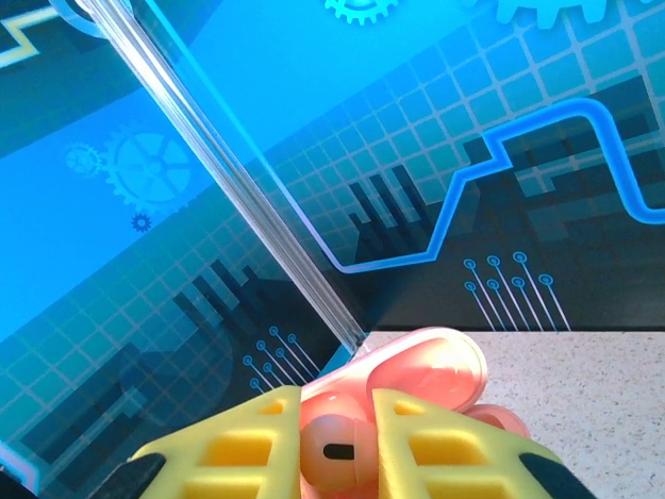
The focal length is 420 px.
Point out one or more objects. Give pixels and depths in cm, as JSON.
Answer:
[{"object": "coral earbud", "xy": [334, 451], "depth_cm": 8.0}]

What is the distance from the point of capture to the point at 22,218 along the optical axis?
56.8 cm

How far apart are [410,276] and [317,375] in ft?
0.997

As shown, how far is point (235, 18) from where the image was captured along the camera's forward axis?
1.834ft

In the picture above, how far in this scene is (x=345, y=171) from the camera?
2.034ft

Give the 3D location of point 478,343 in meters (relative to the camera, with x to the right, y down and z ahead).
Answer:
(0.222, 0.143, 0.630)

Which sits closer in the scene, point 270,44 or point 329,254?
point 270,44

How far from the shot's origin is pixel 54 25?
622mm

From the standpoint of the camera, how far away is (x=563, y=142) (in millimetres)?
418

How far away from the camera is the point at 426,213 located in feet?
1.891

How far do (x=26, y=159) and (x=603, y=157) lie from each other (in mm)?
717

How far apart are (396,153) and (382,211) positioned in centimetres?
10.4

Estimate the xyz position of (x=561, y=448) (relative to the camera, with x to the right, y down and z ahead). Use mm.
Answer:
(239, 208, 428)

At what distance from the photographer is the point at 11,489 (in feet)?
0.347

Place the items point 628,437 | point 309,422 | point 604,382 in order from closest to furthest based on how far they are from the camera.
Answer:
point 309,422 < point 628,437 < point 604,382

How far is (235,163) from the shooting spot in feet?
2.461

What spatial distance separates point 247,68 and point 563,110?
422mm

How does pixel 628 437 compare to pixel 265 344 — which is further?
pixel 265 344
